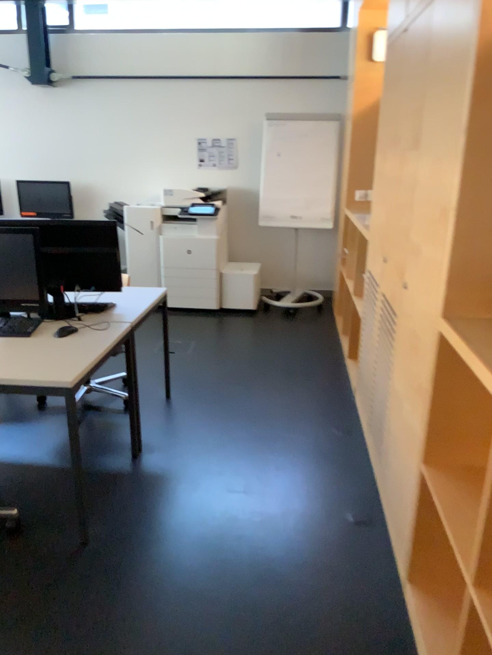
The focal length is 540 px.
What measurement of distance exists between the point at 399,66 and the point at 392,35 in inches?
13.9

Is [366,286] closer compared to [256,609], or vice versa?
[256,609]

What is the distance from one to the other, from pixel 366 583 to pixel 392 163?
1881mm

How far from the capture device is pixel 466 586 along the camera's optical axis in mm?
1332

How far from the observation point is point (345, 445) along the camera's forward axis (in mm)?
2979

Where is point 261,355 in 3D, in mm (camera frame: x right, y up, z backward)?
(130, -280, -4297)

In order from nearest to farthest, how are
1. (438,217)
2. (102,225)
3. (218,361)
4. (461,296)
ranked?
1. (461,296)
2. (438,217)
3. (102,225)
4. (218,361)

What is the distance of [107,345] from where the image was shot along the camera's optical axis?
2354mm

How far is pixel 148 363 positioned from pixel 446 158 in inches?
116

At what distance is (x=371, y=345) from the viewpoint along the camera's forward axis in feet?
10.1

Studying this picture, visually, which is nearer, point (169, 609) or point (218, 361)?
point (169, 609)

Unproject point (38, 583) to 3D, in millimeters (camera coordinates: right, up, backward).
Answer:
(-764, -974, -2008)

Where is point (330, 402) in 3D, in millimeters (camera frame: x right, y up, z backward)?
(555, -528, -3518)

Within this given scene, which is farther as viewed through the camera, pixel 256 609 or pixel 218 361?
pixel 218 361

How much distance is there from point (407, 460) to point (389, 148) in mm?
1582

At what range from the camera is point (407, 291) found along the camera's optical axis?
2.18m

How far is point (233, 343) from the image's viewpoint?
458cm

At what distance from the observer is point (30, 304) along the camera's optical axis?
256 centimetres

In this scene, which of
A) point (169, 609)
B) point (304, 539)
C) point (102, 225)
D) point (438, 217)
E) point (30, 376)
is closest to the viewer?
point (438, 217)

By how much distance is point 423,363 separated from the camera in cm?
195

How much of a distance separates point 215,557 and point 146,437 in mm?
1010

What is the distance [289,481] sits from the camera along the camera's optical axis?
2.64 metres

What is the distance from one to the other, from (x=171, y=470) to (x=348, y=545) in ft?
3.10
